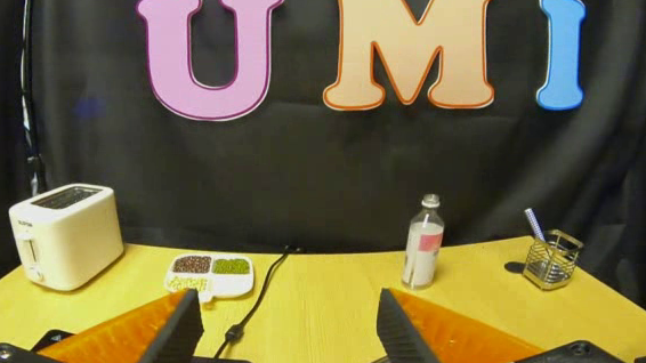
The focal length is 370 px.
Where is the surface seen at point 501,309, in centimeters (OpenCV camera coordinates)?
(31.2, 26.3, 55.0)

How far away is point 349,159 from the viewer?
2.384 ft

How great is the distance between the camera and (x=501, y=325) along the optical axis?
50.6 centimetres

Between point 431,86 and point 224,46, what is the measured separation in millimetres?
414

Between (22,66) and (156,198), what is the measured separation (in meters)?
0.482

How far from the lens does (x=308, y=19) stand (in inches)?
24.34

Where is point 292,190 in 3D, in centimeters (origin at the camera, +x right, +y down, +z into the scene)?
(-6.2, 2.1, 75.2)

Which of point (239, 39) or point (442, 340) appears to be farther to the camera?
point (239, 39)

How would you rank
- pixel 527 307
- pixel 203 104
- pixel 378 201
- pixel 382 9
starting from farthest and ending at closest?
pixel 378 201, pixel 203 104, pixel 382 9, pixel 527 307

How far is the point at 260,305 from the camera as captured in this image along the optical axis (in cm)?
57.3

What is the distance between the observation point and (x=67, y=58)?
0.617 metres

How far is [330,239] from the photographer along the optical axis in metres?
0.795

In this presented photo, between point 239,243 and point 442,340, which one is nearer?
point 442,340

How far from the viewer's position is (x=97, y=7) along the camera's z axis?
588mm

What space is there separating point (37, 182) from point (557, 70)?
122.8cm

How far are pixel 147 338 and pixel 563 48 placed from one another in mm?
861

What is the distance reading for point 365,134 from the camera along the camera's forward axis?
27.82 inches

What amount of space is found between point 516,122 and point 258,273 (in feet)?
2.060

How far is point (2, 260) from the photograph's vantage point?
55.0 cm

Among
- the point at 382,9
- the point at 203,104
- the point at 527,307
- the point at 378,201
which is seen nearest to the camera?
the point at 527,307

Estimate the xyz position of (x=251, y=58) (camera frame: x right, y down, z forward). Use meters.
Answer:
(-0.134, -0.263, 0.646)

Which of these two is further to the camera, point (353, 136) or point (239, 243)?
point (239, 243)

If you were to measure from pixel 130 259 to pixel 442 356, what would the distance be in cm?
70.3
